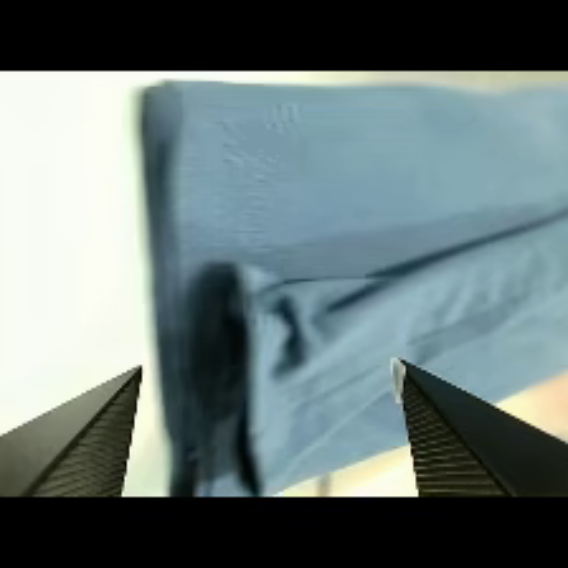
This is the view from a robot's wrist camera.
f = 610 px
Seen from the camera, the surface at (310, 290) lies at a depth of 24.8 centimetres.
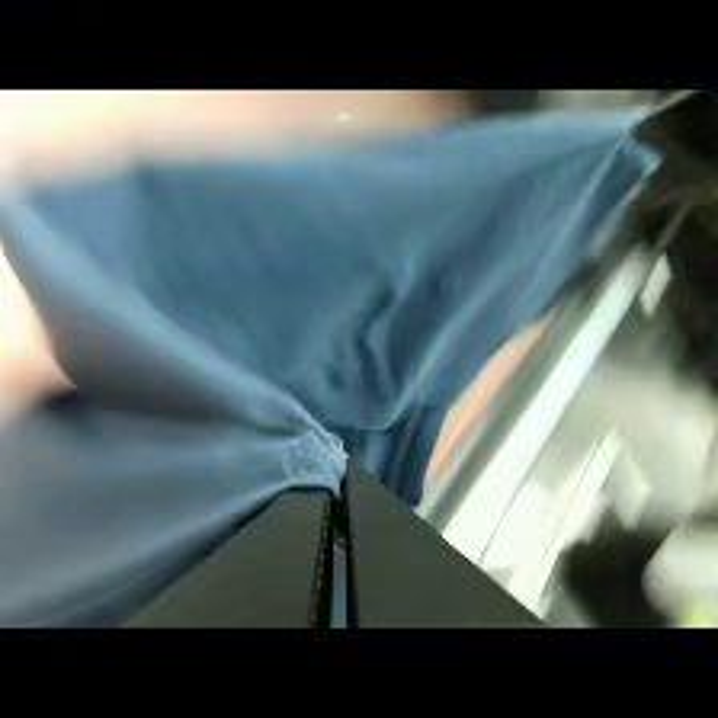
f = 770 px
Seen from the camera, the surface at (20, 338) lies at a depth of 42.1 centimetres.
